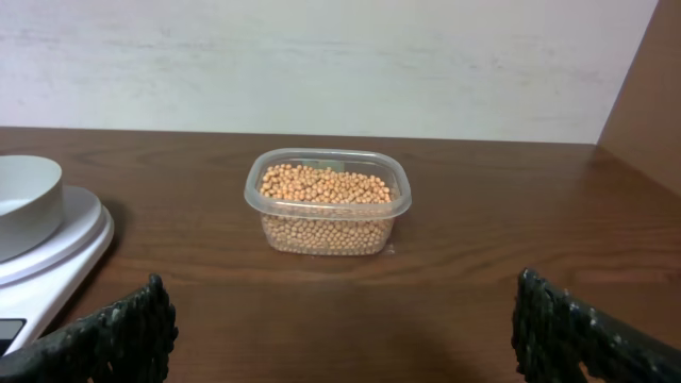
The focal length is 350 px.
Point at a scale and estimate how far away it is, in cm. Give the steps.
Location: (44, 275)
Edge pixels: (20, 254), (72, 293)
Span in the image = sqrt((72 - 20)^2 + (293 - 254)^2) = 65 px
Actual span ≈ 4.9 cm
Depth = focal length * actual span / span in the image = 350 * 4.9 / 65 = 26.4 cm
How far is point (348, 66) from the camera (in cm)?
56.4
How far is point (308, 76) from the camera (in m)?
0.567
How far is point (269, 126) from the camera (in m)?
0.606
